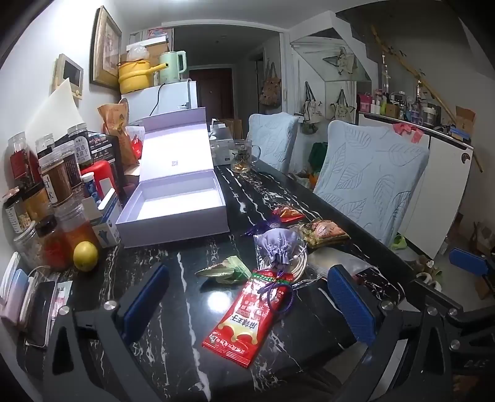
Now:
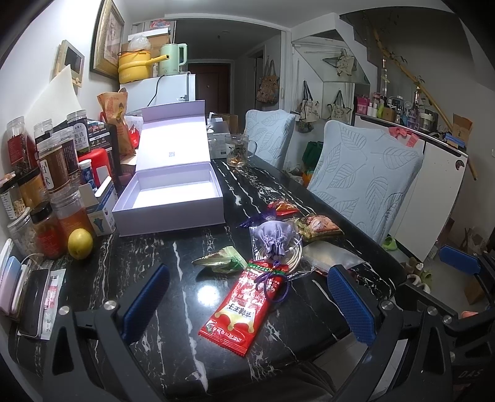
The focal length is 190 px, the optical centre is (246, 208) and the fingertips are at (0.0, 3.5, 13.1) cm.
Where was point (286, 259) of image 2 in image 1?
[291, 268]
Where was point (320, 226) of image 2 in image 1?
[326, 232]
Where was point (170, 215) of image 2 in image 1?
[174, 225]
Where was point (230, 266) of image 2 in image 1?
[234, 277]
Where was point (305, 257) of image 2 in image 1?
[310, 264]
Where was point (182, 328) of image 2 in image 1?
[185, 340]
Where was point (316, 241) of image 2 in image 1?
[321, 247]
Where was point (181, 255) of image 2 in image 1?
[185, 266]
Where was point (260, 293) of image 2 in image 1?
[264, 304]
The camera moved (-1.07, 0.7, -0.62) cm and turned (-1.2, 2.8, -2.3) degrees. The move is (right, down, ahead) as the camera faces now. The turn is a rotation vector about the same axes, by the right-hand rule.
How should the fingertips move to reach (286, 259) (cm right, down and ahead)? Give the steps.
In image 1: (291, 268)
Lens distortion: small
With the camera's turn undone = (291, 268) rotated by (1.2, -2.8, 2.3) degrees = (279, 265)
Parallax in x = 279 - 286 = -7 px, too small to triangulate
Depth ≈ 26.1 cm
Right of the camera ≈ 5.8 cm
Down from the camera ≈ 7.3 cm
From the fingertips = (right, down, depth) - fingertips = (5.8, 7.3, 26.1) - (0.0, 3.5, 13.1) = (5.8, 3.8, 13.0) cm
Between the fingers? no
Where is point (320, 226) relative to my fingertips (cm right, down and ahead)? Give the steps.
In image 1: (326, 232)
Lens distortion: small
With the camera's turn undone = (326, 232) rotated by (1.2, -2.8, 2.3) degrees = (314, 230)
Parallax in x = 314 - 320 = -6 px, too small to triangulate
Depth ≈ 29.3 cm
Right of the camera ≈ 12.2 cm
Down from the camera ≈ 2.9 cm
From the fingertips = (right, down, depth) - fingertips = (12.2, 2.9, 29.3) - (0.0, 3.5, 13.1) = (12.2, -0.6, 16.2) cm
Between the fingers? no
